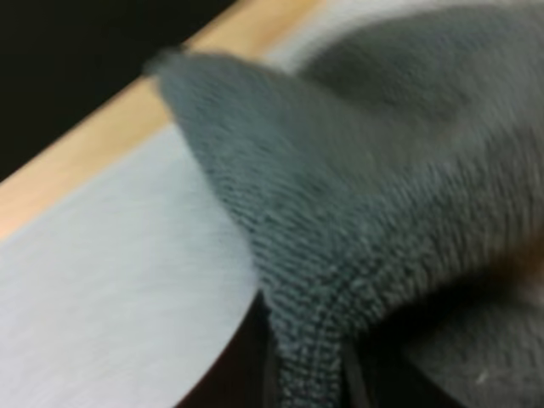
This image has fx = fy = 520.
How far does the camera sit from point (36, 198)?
32.4 centimeters
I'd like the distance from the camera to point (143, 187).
27.6 centimeters
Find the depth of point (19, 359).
30.6 centimeters
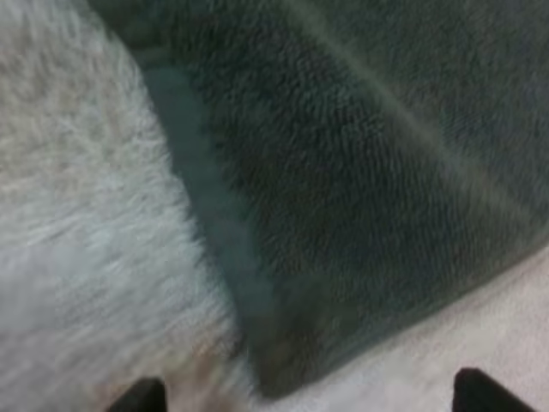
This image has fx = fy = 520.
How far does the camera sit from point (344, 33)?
15.2 centimeters
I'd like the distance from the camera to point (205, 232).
13.2 centimeters
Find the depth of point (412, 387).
17.7 centimeters
